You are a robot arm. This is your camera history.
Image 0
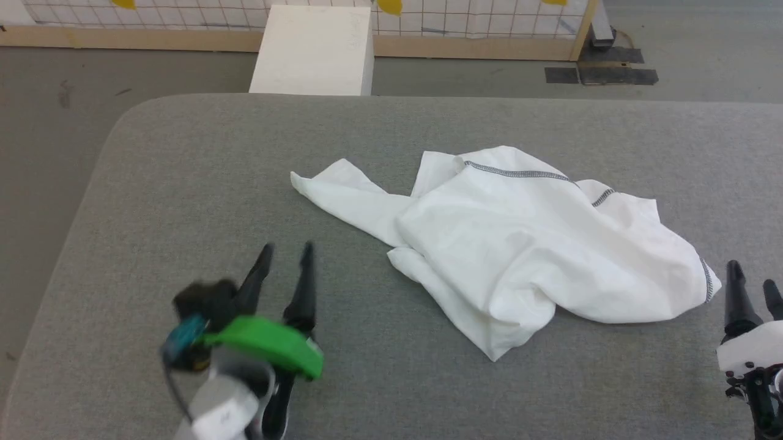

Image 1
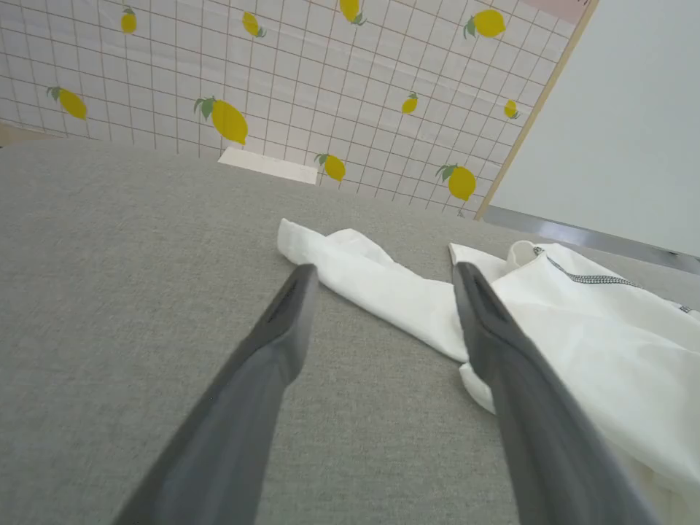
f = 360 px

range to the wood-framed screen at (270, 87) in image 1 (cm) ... 78
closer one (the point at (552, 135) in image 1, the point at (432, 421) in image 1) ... point at (432, 421) in image 1
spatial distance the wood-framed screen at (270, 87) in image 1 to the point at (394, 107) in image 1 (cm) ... 28
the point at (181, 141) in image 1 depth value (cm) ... 86
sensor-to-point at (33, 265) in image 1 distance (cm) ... 23
